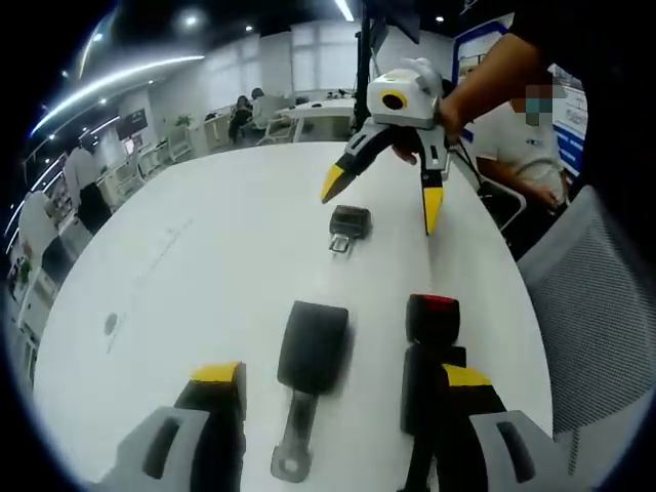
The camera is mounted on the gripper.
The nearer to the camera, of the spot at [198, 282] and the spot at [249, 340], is the spot at [249, 340].
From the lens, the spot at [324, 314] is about 180 mm away.
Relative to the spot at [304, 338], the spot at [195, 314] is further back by 47 mm.
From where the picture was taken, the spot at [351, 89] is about 3228 mm away.
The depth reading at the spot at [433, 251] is 269 mm.
